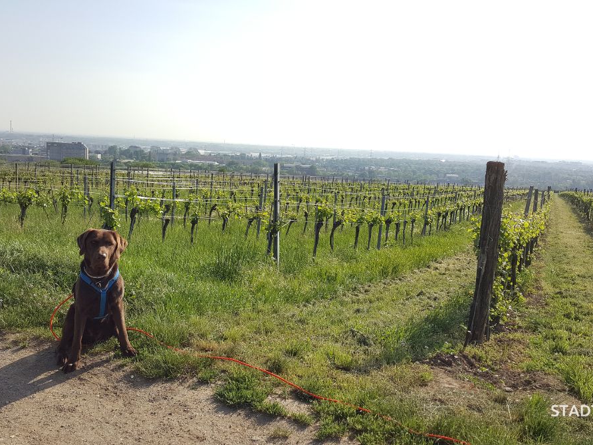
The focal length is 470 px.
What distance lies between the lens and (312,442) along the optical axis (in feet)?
11.3

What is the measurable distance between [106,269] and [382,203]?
9.62m

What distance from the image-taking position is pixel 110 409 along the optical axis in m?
3.72

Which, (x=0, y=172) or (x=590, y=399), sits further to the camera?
(x=0, y=172)

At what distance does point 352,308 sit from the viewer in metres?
6.87

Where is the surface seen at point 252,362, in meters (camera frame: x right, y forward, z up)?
(-0.43, 4.59, -1.37)

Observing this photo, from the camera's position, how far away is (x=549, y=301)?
27.6 ft

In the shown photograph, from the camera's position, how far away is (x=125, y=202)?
42.1 ft

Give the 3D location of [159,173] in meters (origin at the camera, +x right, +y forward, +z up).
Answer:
(-14.05, 47.18, 4.95)

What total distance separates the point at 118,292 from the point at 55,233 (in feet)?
19.1

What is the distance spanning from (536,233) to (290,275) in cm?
610

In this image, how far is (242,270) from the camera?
25.2 ft

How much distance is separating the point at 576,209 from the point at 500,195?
119 ft

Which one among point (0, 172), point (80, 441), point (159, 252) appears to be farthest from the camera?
point (0, 172)

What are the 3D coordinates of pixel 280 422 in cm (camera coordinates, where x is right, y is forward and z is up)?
(-13, 366, -156)

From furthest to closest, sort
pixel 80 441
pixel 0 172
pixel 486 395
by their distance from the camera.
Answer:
pixel 0 172
pixel 486 395
pixel 80 441

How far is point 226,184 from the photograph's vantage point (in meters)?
39.7

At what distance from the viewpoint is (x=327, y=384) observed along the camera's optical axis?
4208 mm

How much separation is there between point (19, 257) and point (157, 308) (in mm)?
2653

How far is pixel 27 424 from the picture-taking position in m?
3.45

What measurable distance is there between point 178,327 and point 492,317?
4.37 metres

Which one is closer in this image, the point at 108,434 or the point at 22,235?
the point at 108,434

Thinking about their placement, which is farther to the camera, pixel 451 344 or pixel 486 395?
pixel 451 344
